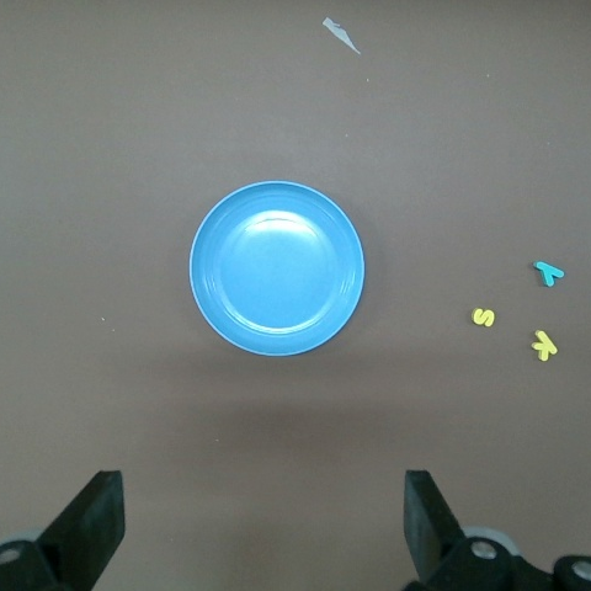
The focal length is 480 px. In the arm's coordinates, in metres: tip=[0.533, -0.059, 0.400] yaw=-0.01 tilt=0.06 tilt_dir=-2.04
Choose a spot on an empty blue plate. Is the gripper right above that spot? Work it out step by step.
Empty blue plate: at (277, 270)
Going straight down, the gripper lands at: (296, 305)
Error right in the image ≈ -0.020 m
Error up in the image ≈ 0.041 m
Image right, in the arm's axes = (cos(yaw), sin(yaw)) = (cos(-0.01), sin(-0.01)) = (1.000, -0.010)
Image up, in the arm's axes = (-sin(yaw), cos(yaw)) = (0.010, 1.000)
Move = error right × image right + error up × image up = -0.020 × (1.000, -0.010) + 0.041 × (0.010, 1.000) = (-0.020, 0.041) m
Target = tip + move = (0.533, -0.059) + (-0.020, 0.041) = (0.513, -0.018) m
Distance to move = √((-0.020)² + 0.041²) = 0.046 m
Lined up (within 0.02 m)? 0.046 ≥ 0.02, so no
